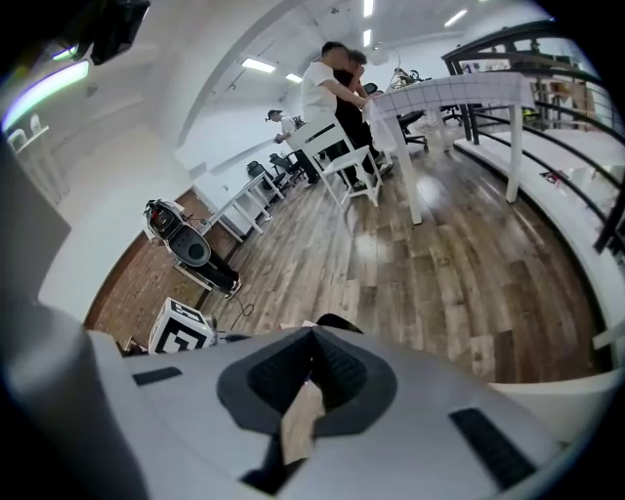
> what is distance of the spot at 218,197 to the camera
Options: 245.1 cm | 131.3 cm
245.1 cm
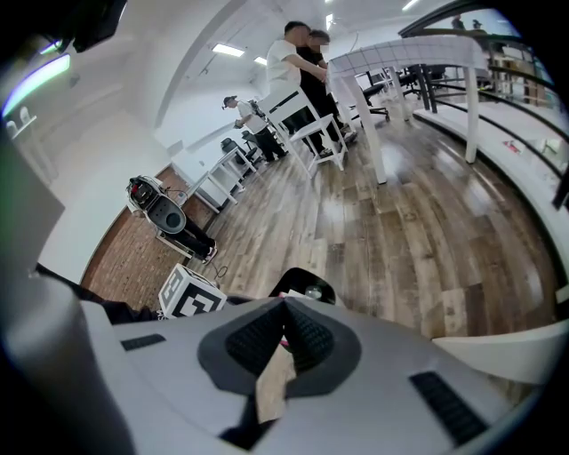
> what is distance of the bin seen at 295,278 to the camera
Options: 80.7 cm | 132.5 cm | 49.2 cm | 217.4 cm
49.2 cm
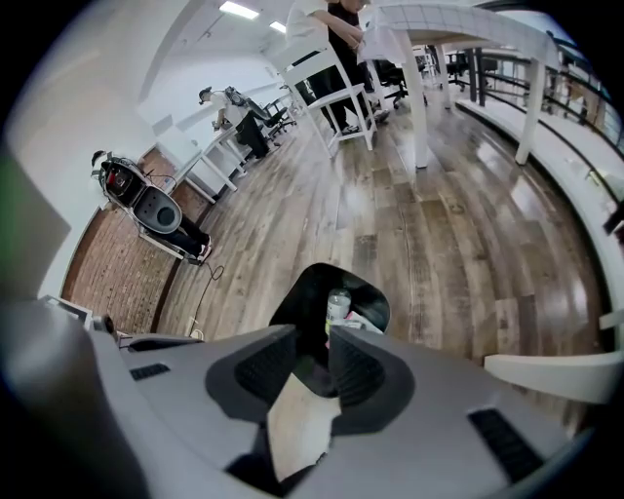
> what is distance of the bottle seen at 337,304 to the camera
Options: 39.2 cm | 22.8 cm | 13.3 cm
39.2 cm
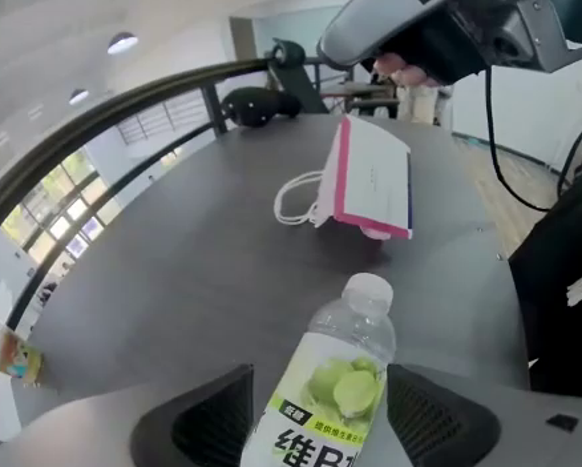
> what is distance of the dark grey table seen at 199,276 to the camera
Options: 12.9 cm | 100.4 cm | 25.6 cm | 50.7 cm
25.6 cm
